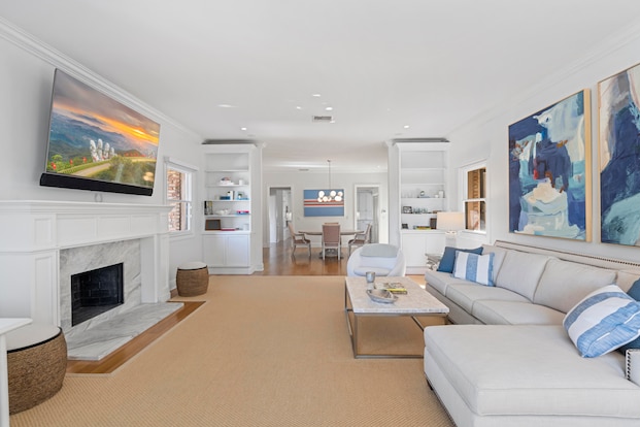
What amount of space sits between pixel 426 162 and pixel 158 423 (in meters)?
6.04

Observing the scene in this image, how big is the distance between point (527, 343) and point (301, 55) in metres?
2.75

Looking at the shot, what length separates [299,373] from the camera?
8.19 feet

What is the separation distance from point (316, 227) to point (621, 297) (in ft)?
30.4

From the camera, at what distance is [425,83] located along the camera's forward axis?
3.65 metres

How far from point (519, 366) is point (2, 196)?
362 centimetres

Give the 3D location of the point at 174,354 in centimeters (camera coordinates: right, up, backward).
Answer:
(-125, -121, -289)

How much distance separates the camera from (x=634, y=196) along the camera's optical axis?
8.13ft

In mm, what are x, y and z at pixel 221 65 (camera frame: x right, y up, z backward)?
(-938, 1401, -3171)

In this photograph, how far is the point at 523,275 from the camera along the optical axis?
3.15 m

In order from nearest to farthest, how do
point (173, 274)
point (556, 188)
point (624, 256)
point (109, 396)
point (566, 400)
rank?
1. point (566, 400)
2. point (109, 396)
3. point (624, 256)
4. point (556, 188)
5. point (173, 274)

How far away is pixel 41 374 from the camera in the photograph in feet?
6.96

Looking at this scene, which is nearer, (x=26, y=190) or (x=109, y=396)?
(x=109, y=396)

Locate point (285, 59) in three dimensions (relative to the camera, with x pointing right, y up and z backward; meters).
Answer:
(-0.31, 1.41, -3.05)

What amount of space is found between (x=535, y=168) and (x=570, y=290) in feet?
5.19

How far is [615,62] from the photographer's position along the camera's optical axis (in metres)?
2.71

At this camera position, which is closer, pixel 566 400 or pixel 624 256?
pixel 566 400

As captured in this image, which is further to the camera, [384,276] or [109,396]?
[384,276]

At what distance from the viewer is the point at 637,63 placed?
8.16 feet

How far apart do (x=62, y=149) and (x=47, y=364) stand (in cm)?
173

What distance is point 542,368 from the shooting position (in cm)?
162

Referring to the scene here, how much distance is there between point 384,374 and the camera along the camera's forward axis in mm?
2474

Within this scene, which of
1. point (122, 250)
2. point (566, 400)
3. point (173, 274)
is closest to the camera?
point (566, 400)
